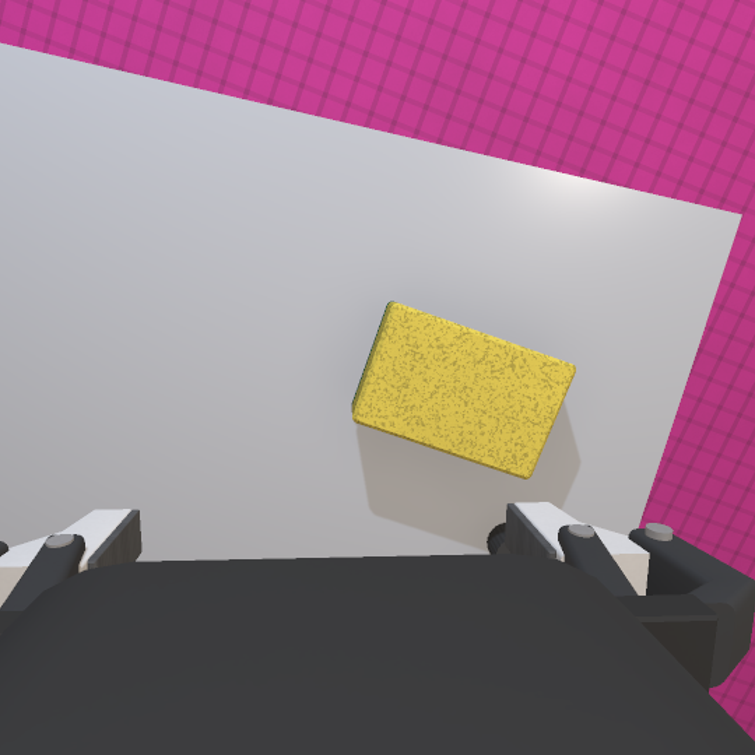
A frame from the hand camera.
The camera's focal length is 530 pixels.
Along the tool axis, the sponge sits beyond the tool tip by 14.2 cm.
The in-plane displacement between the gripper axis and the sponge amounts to 6.7 cm right and 0.5 cm up.
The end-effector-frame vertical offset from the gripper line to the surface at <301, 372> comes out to 0.9 cm up.
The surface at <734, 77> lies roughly 31.1 cm from the fingertips.
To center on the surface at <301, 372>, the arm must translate left.
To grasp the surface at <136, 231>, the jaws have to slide left.
